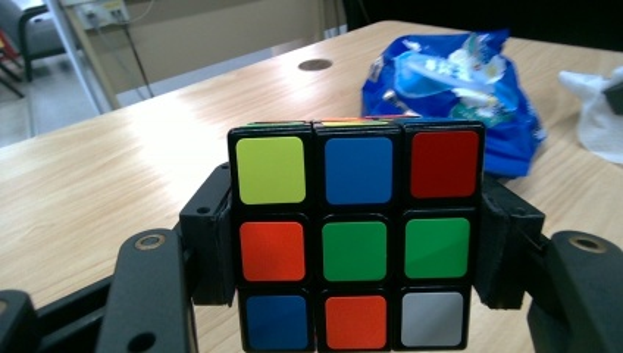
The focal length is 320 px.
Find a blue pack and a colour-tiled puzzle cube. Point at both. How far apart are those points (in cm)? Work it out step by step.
Blue pack: pixel (443, 77), depth ≈ 25.6 cm
Colour-tiled puzzle cube: pixel (356, 189), depth ≈ 7.6 cm
Difference in the image plane ≈ 12.7 cm
Depth difference = 25.6 - 7.6 = 18.0 cm
Distance = √(difference in the image plane² + depth difference²) = √(12.7² + 18.0²) = 22.0 cm
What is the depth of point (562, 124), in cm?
27.4
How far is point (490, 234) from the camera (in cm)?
7.4
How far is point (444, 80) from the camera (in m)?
0.25
